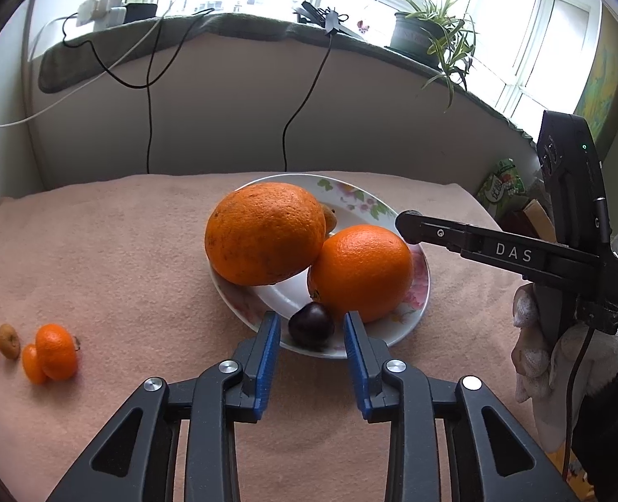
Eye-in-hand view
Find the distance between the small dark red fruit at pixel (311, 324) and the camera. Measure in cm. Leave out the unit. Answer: 13.3
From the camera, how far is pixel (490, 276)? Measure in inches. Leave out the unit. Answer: 10.4
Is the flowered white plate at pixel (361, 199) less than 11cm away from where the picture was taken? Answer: No
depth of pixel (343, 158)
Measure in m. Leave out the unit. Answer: 0.477
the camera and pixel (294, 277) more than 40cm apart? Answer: No
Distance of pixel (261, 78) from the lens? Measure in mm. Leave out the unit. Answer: 315
